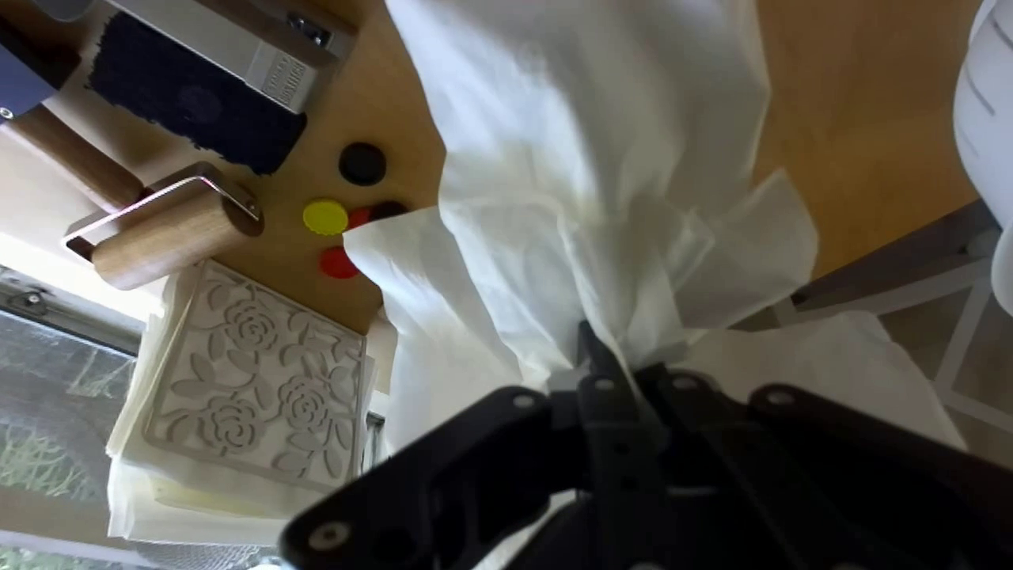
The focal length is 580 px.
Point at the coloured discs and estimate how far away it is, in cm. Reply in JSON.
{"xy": [325, 217], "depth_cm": 43.2}
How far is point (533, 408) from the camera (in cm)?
11.7
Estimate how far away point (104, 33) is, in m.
0.304
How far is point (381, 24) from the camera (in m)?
0.328
